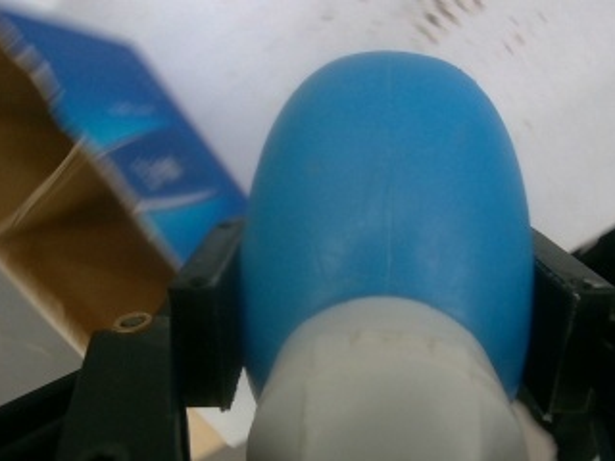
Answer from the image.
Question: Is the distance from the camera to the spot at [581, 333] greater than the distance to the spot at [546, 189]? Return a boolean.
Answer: false

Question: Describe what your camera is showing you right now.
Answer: A smooth, rounded blue object with a whitish, cap-like end fills the middle of the view, with black gripper parts on either side of it. An open cardboard box with a blue printed outside is at the left. Behind them is a pale surface with some brown marks near the top.

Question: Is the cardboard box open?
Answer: Yes, it's open.

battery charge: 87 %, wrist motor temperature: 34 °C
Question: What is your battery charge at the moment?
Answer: It's at 87 %.

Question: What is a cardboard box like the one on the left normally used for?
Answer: It is normally used for packing, storing or carrying things.

